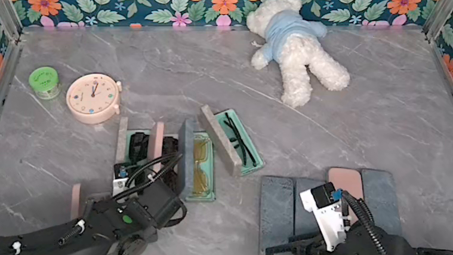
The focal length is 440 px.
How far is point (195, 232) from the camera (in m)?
0.880
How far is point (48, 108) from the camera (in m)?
1.061
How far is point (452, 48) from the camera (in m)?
1.183
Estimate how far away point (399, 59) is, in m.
1.164
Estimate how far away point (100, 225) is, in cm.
61.5
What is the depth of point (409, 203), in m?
0.913
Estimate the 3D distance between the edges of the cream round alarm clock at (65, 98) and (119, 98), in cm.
13.1
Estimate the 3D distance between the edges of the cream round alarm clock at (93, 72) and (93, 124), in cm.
13.1
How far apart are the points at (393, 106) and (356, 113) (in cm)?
10.0
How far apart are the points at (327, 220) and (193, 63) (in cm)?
59.6
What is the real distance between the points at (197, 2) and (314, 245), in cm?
73.9
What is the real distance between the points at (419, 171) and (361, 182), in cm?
15.0
